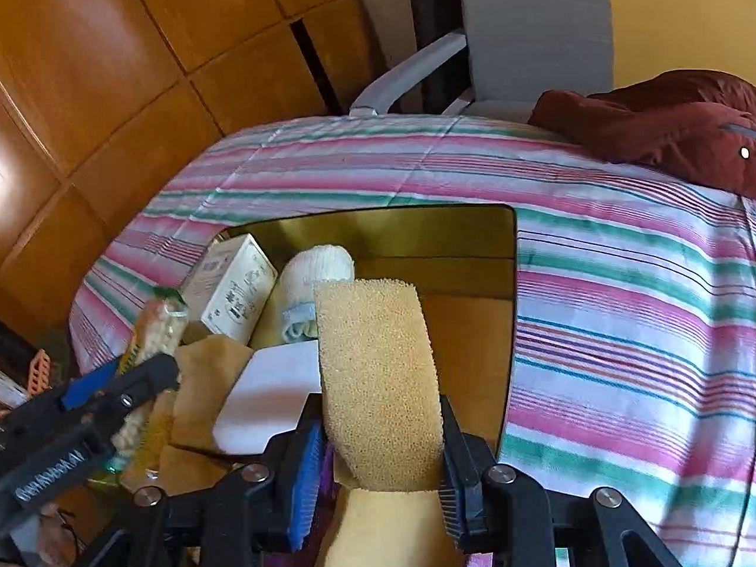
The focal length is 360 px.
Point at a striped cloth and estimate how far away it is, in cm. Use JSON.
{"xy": [641, 309], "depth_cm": 19.3}
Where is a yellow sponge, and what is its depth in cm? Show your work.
Pixel: (375, 384)
Opposite edges: (322, 391), (438, 381)
Size in the image = sqrt((438 - 322)**2 + (391 - 381)**2) = 116 px
Real size ~ 3.4 cm
Depth = focal length * real size / size in the image = 360 * 3.4 / 116 = 10.6 cm
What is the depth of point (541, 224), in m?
0.263
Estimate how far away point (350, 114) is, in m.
0.590
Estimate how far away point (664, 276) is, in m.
0.199
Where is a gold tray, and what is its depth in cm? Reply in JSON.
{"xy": [433, 225], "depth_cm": 25.3}
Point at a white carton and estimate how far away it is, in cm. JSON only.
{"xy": [233, 284], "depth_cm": 27.3}
